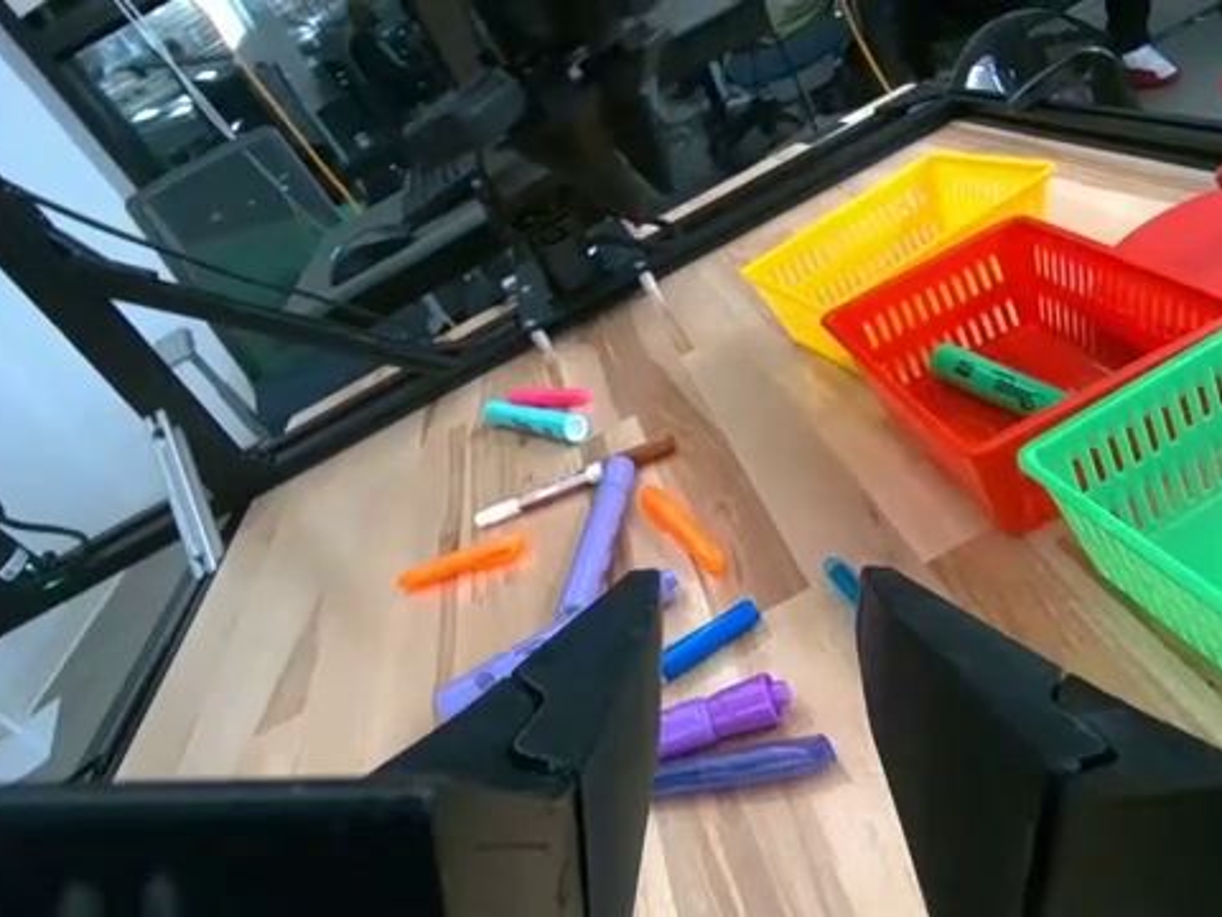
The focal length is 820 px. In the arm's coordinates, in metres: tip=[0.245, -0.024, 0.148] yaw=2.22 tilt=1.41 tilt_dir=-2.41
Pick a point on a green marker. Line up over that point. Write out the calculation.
Green marker: at (996, 383)
Where the gripper would land: below the image
Gap right in the image ≈ 0.074 m
Gap up in the image ≈ 0.254 m
Image right, in the arm's axes = (cos(yaw), sin(yaw)) = (cos(2.22), sin(2.22)) = (-0.605, 0.797)
Image up, in the arm's axes = (-sin(yaw), cos(yaw)) = (-0.797, -0.605)
Move = gap right × image right + gap up × image up = 0.074 × (-0.605, 0.797) + 0.254 × (-0.797, -0.605) = (-0.247, -0.095) m
Target = tip + move = (0.245, -0.024) + (-0.247, -0.095) = (-0.002, -0.119) m
Distance to move = √((-0.247)² + (-0.095)²) = 0.265 m
Already lined up (within 0.02 m)? 0.265 ≥ 0.02, so no
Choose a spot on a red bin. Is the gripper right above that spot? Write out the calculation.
Red bin: at (978, 304)
Where the gripper would land: below the image
Gap right in the image ≈ 0.088 m
Gap up in the image ≈ 0.313 m
Image right, in the arm's axes = (cos(yaw), sin(yaw)) = (cos(2.22), sin(2.22)) = (-0.605, 0.797)
Image up, in the arm's axes = (-sin(yaw), cos(yaw)) = (-0.797, -0.605)
Move = gap right × image right + gap up × image up = 0.088 × (-0.605, 0.797) + 0.313 × (-0.797, -0.605) = (-0.303, -0.119) m
Target = tip + move = (0.245, -0.024) + (-0.303, -0.119) = (-0.058, -0.143) m
Distance to move = √((-0.303)² + (-0.119)²) = 0.326 m
Lined up (within 0.02 m)? 0.326 ≥ 0.02, so no
